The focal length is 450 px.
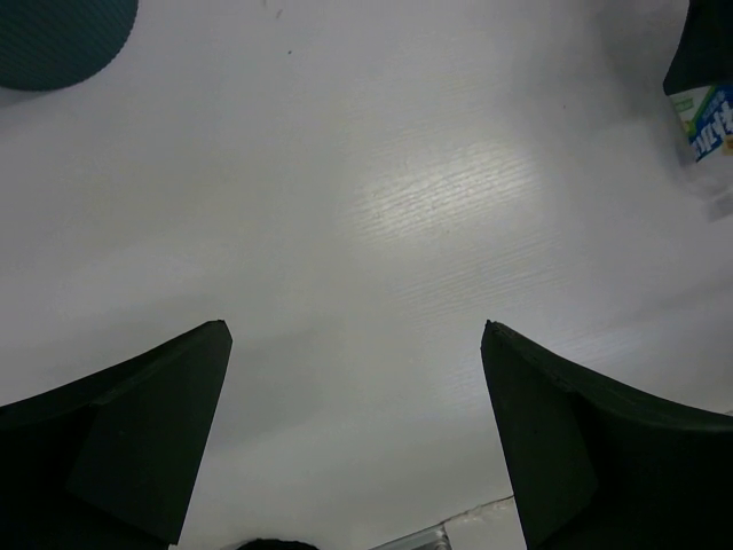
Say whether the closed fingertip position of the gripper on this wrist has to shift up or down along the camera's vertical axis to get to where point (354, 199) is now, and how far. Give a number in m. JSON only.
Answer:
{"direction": "up", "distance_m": 0.082}

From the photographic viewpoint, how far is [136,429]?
95 millimetres

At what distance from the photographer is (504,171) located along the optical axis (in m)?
0.395

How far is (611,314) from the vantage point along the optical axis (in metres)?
0.414

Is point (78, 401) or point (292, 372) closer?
point (78, 401)

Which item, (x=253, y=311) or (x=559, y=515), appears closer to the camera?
(x=559, y=515)

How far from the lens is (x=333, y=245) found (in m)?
0.380

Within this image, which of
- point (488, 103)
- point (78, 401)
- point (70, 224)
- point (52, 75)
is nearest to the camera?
point (78, 401)

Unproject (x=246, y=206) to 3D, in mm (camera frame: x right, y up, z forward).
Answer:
(-102, 57, 370)

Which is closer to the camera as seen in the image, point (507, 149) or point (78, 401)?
point (78, 401)

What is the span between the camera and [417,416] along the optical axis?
0.395 meters

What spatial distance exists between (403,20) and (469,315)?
0.852ft

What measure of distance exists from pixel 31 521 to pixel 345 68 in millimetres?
373

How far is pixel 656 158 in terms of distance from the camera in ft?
1.352

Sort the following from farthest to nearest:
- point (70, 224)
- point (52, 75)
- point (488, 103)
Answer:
point (488, 103), point (70, 224), point (52, 75)

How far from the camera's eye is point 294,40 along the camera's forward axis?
368 millimetres

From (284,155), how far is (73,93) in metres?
0.169

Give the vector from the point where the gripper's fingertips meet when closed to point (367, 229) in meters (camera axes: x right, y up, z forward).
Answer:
(0.003, 0.057, 0.233)

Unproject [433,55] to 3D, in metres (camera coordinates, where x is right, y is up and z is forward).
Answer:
(0.054, 0.188, 0.382)

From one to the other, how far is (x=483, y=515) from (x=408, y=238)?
0.848 feet

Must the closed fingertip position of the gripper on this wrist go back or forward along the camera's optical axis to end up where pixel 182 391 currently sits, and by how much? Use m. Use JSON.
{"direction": "back", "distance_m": 0.033}

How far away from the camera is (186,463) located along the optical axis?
11.8 cm

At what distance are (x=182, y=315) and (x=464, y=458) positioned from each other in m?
0.275

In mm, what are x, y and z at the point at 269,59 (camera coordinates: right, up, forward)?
(-83, 178, 366)

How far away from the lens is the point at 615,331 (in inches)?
16.34

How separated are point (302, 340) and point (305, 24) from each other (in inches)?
10.35

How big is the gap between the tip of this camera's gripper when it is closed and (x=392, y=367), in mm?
250
